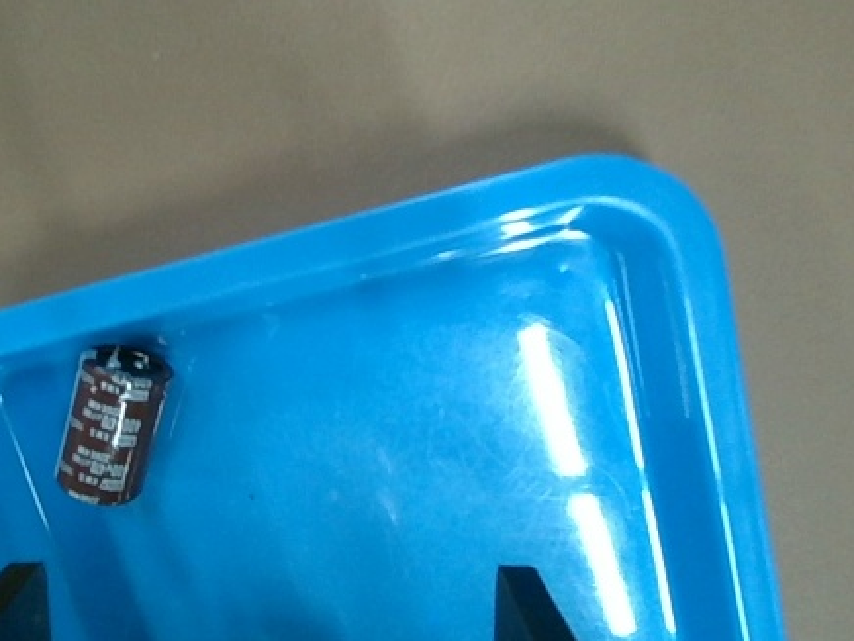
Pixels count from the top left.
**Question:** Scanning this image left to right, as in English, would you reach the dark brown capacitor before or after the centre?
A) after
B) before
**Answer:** B)

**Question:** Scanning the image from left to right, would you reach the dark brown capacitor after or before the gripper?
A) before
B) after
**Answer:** A)

